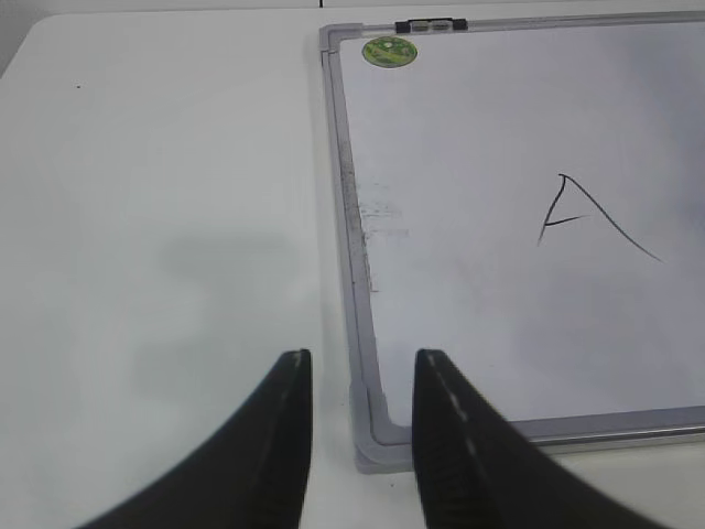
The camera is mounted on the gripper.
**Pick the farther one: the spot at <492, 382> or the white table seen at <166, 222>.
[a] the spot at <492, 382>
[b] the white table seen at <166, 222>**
[b] the white table seen at <166, 222>

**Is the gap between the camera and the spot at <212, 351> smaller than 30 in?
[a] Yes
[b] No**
[a] Yes

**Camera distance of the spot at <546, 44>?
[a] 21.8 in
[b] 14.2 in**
[a] 21.8 in

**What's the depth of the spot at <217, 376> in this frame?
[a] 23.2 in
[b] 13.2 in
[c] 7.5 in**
[b] 13.2 in

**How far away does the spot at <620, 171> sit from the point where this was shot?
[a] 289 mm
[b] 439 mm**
[b] 439 mm

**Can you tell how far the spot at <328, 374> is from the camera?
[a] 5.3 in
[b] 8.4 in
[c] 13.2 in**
[c] 13.2 in

